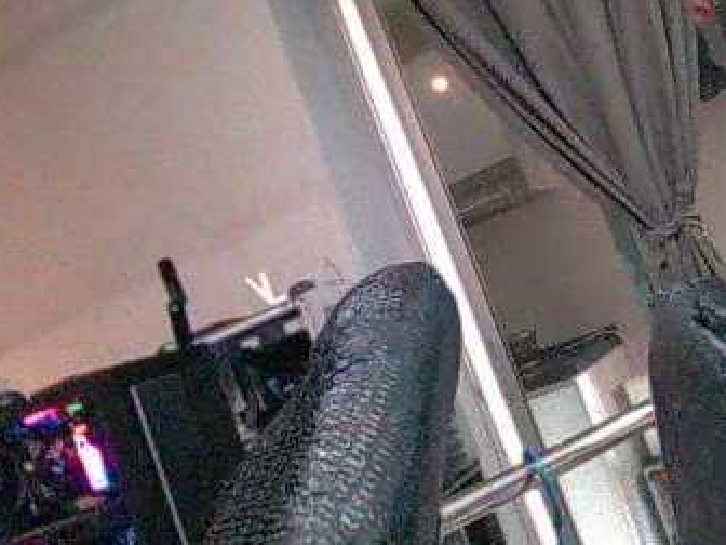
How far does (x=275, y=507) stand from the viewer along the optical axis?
0.210ft

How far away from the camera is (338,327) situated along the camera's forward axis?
8.5 cm

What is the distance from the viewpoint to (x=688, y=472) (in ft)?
0.253

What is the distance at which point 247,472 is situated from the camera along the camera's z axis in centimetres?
7.3

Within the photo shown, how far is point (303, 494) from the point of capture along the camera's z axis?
64 mm

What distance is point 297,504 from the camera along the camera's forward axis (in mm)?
63

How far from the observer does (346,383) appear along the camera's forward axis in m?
0.073

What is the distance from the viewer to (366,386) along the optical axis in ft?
0.237
